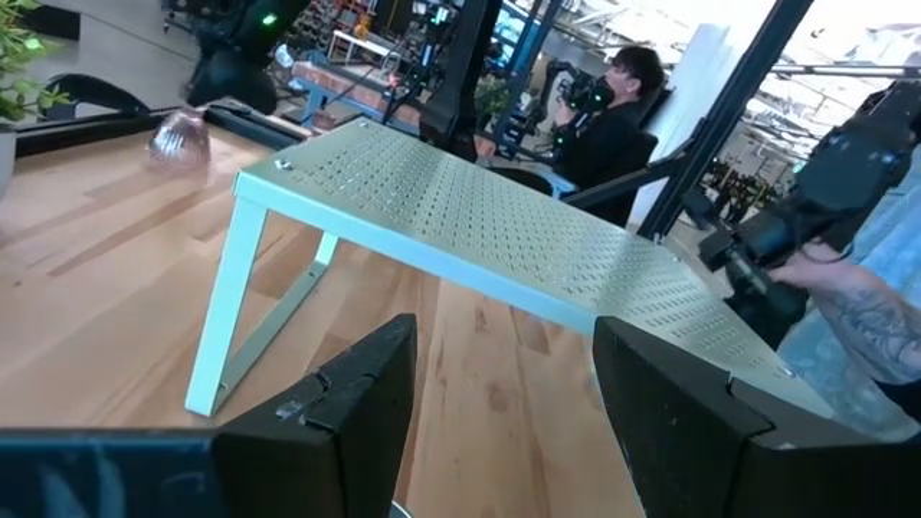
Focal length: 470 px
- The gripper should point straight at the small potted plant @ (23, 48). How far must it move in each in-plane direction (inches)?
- Left by 11.4 inches and up by 3.3 inches
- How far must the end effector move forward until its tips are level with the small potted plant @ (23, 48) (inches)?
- 8.8 inches
